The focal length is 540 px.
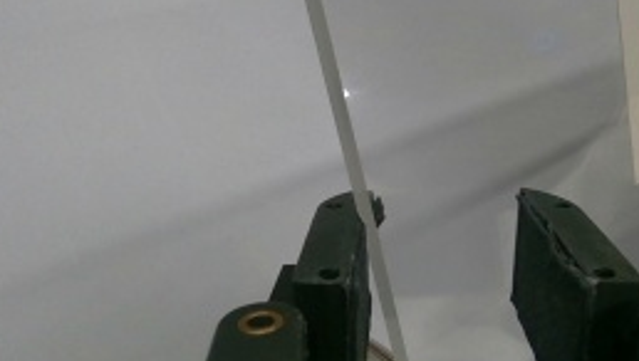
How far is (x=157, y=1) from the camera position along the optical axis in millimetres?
271

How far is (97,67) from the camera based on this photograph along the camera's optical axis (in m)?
0.234

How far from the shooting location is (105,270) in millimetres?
185

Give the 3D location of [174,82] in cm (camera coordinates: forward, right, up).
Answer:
(23.3, -5.9, 4.0)

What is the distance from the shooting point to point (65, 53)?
23.8cm

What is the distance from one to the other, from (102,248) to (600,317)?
0.159m

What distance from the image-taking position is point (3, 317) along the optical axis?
175 mm

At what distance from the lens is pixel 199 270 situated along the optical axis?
7.65 inches

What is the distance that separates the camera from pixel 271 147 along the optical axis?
222 millimetres

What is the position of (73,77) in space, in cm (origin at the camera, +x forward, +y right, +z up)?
(22.9, -9.6, 4.0)

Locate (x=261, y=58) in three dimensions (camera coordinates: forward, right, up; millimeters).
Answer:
(252, -25, 55)

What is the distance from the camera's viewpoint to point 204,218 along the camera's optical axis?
0.656 ft

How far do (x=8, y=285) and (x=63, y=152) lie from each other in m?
0.050

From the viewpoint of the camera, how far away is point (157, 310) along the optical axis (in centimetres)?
18.7

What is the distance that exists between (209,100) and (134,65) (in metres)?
0.036

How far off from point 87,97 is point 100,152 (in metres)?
0.030
